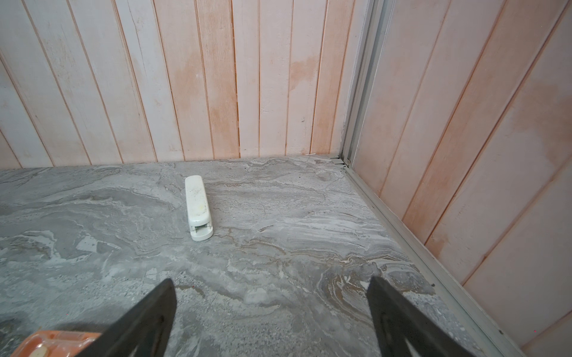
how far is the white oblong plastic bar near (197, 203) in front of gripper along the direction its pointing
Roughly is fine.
About 18 cm, forward only.
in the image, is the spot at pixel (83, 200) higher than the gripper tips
Yes.
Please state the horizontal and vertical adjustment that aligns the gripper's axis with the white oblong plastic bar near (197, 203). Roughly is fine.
The gripper should go 11 cm left and 7 cm down.
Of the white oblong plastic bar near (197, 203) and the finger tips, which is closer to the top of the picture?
The white oblong plastic bar near (197, 203) is nearer the top of the picture than the finger tips.
